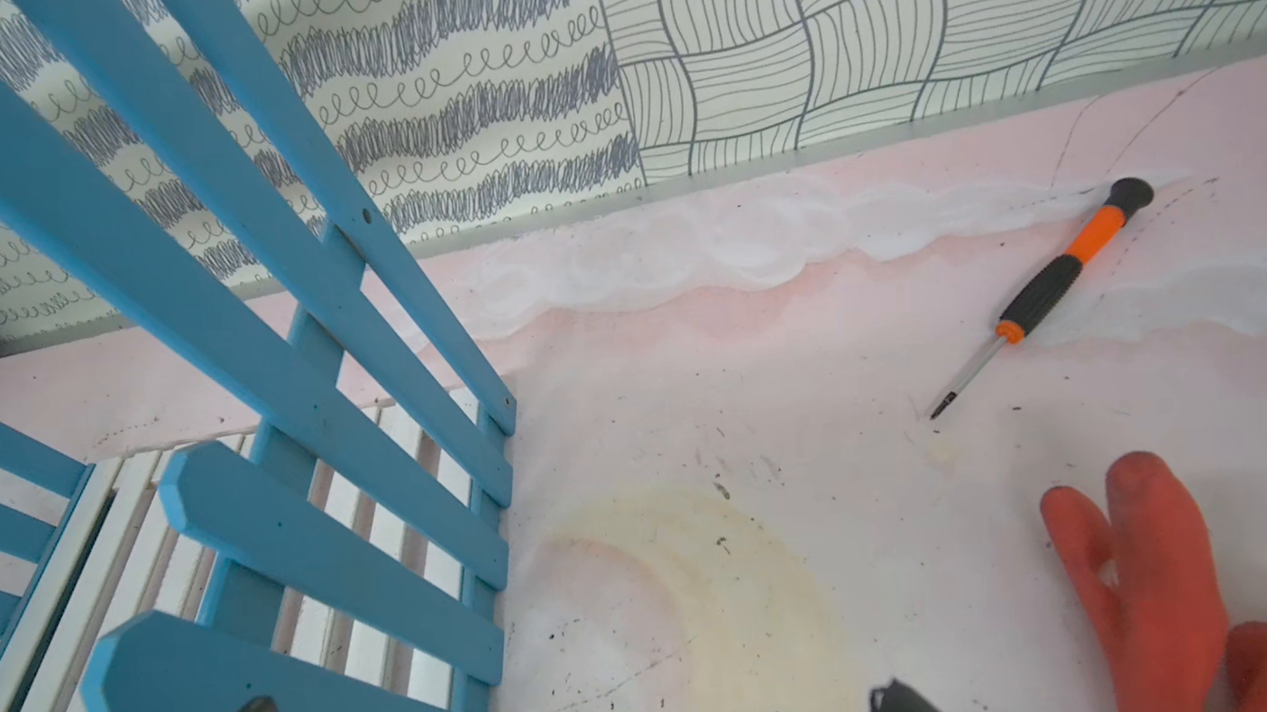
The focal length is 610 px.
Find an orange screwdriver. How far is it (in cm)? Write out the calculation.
Pixel: (1129, 195)
Opposite edges: (932, 411), (1142, 180)
Size in pixels = √((1142 - 932)² + (411 - 180)²) = 312 px
True size ≈ 13.7 cm
Depth = focal length × true size / size in pixels = 610 × 13.7 / 312 = 26.8 cm
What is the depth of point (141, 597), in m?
0.314
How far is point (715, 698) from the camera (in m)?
0.229
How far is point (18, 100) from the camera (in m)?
0.107
